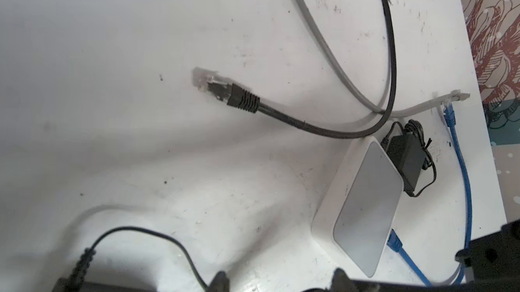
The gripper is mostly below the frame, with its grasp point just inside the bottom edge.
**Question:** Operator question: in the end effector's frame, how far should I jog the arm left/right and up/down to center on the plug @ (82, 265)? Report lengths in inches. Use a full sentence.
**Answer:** To center the plug @ (82, 265) on the tool axis, the gripper moves 3.7 inches to the left and 0.9 inches down.

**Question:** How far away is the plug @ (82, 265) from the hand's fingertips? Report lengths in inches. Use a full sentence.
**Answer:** The straight-line distance between the gripper tips and the plug @ (82, 265) is 3.9 inches.

